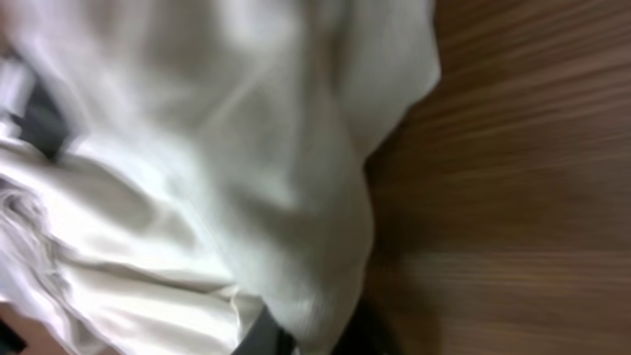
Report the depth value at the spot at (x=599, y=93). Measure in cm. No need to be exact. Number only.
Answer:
6
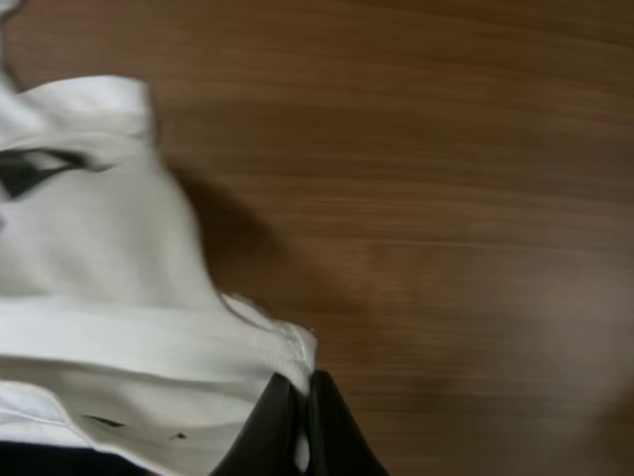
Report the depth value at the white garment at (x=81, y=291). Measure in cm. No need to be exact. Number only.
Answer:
23
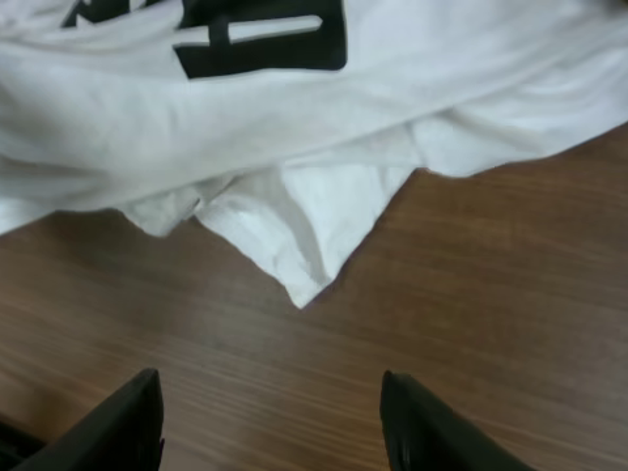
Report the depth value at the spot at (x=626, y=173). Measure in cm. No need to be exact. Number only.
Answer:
20
